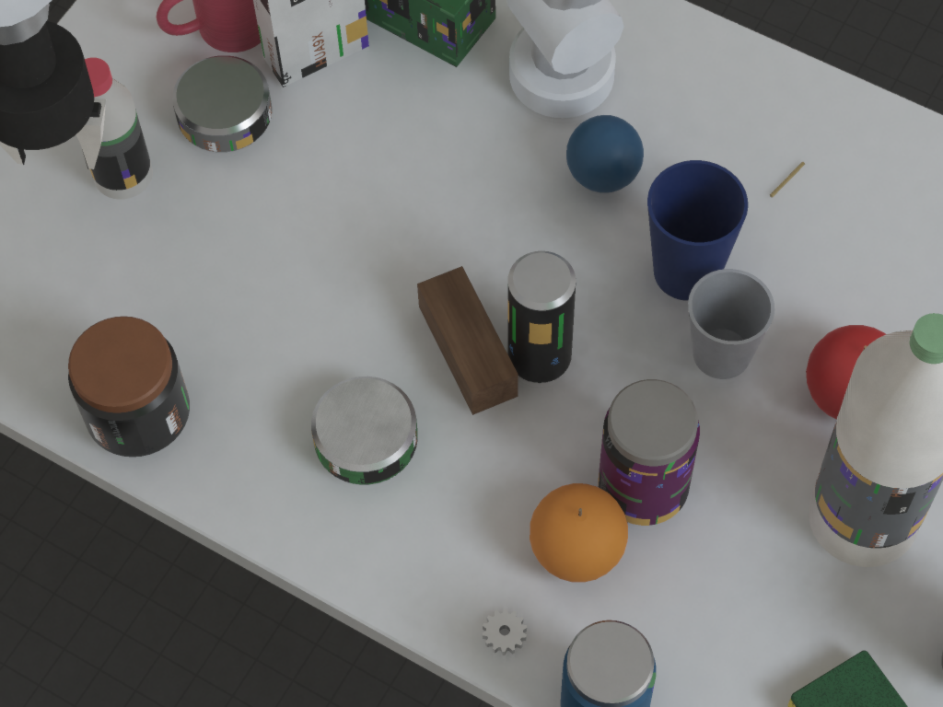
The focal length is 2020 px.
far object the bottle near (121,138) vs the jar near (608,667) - The bottle.
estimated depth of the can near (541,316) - 5.2ft.
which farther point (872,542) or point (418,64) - Point (418,64).
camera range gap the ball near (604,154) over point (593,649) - 0.8ft.
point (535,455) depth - 5.4ft.
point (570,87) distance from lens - 5.8ft.
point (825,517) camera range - 5.1ft.
